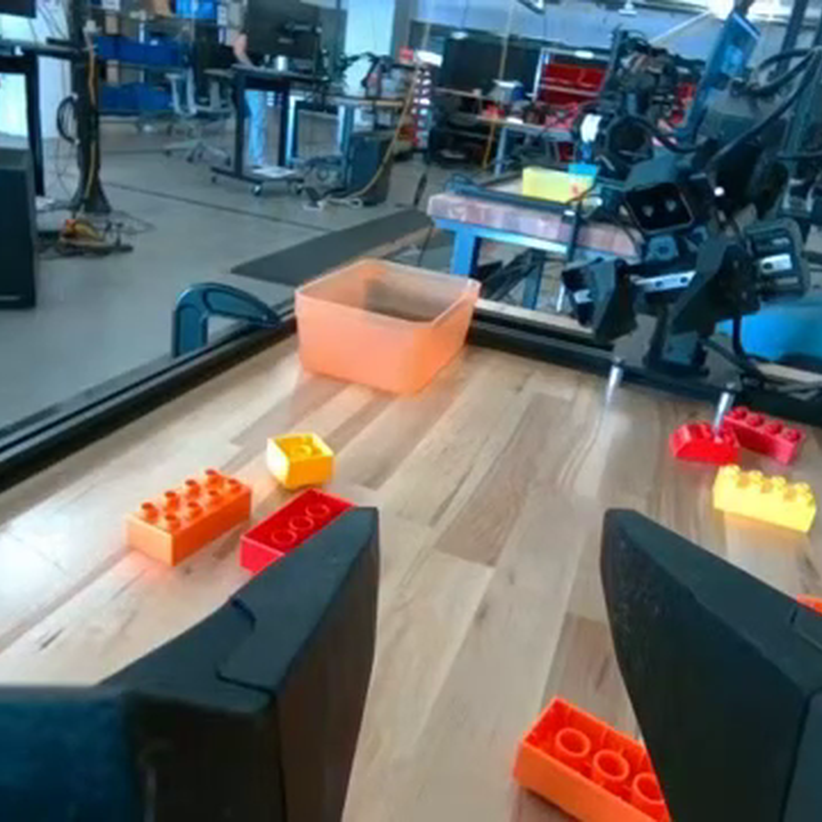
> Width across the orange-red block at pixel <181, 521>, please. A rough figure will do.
35 millimeters
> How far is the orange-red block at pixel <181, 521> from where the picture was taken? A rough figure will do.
383 millimeters
